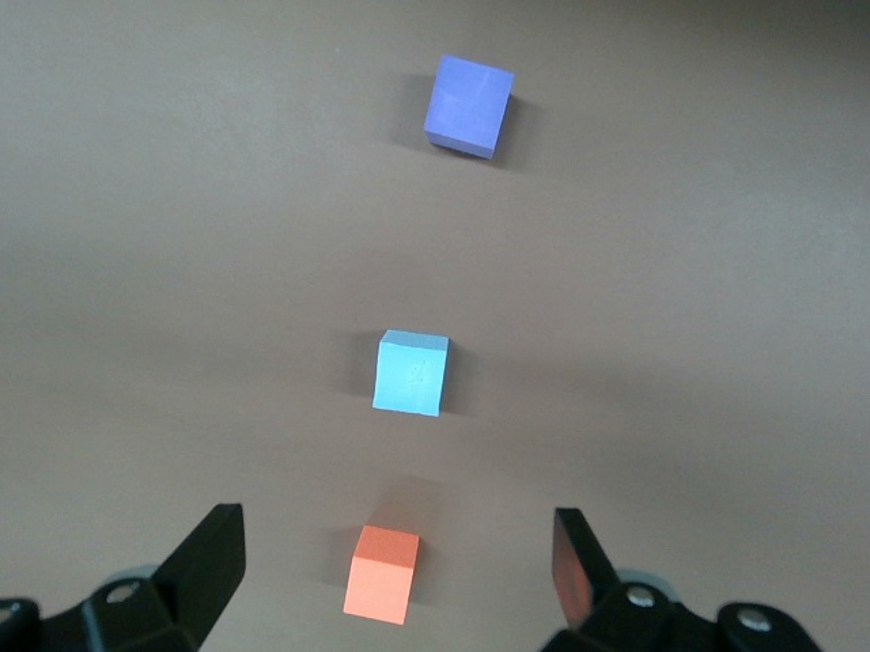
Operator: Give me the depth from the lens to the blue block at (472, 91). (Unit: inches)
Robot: Around 16.5 in.
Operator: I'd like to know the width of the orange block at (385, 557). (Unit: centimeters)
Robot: Around 5.9 cm.
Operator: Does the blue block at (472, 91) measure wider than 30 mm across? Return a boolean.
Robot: True
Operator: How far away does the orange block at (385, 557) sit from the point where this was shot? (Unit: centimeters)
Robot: Around 51.6 cm.
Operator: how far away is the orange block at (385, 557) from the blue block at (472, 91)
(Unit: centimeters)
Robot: Around 43.4 cm.
